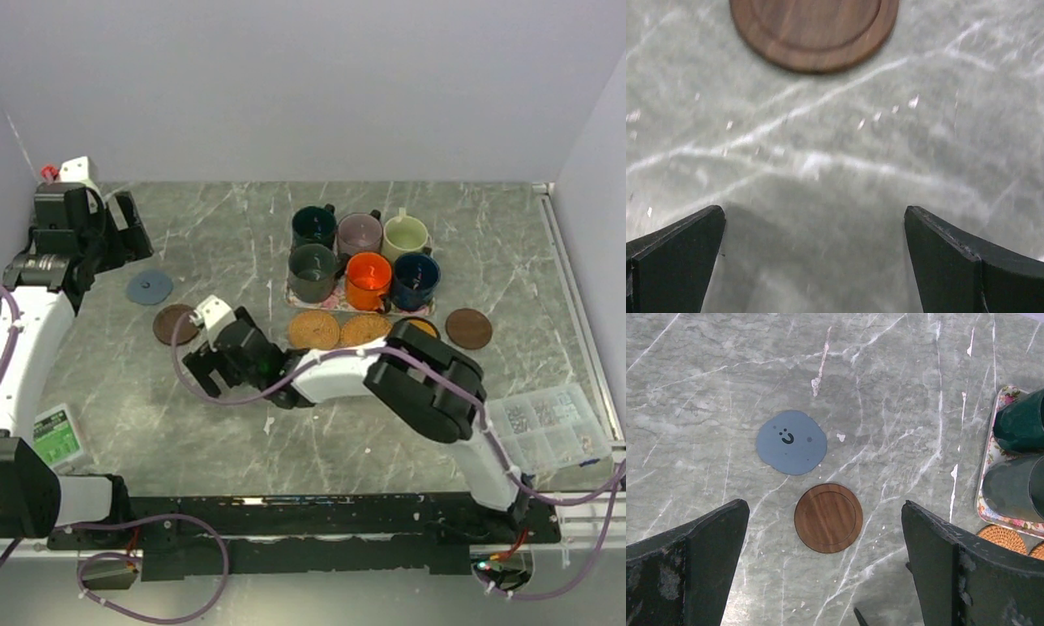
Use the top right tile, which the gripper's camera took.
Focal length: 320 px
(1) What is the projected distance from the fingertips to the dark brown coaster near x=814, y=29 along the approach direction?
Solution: 8.0 centimetres
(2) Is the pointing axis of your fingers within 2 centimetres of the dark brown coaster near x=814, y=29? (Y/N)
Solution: N
